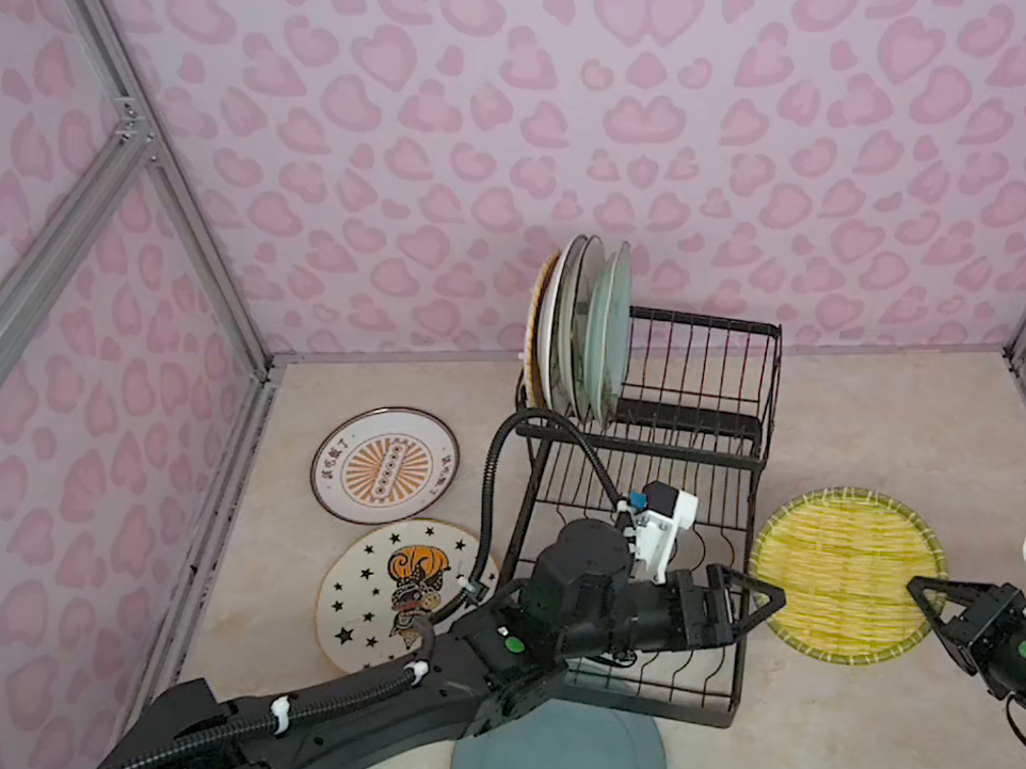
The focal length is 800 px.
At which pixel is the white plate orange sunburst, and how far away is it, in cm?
(374, 464), 109.2 cm
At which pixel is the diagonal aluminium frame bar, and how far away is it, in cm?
(124, 151), 89.6 cm
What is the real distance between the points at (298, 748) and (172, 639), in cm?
63.0
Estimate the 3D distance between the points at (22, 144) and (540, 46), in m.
0.540
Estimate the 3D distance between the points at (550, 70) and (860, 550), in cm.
64.2
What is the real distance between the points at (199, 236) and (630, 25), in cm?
62.3
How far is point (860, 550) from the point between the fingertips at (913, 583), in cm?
5.9
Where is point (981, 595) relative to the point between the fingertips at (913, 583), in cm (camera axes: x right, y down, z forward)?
3.2, -0.3, -6.5
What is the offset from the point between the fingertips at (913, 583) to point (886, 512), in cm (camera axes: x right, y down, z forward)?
-1.0, -6.1, 4.0
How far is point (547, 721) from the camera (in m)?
0.870
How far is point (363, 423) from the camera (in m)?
1.125
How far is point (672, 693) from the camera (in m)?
0.871
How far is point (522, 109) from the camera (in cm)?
97.3
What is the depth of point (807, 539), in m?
0.787
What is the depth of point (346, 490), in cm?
106.9
